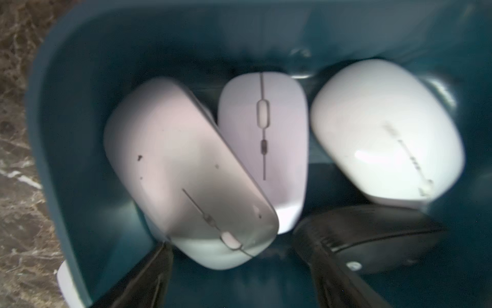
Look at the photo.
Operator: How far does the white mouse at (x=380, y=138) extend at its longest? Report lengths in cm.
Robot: 9.6 cm
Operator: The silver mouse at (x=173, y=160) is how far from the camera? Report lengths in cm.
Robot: 8.1 cm
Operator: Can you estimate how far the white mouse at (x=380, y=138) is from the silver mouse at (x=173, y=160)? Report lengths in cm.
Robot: 11.0 cm
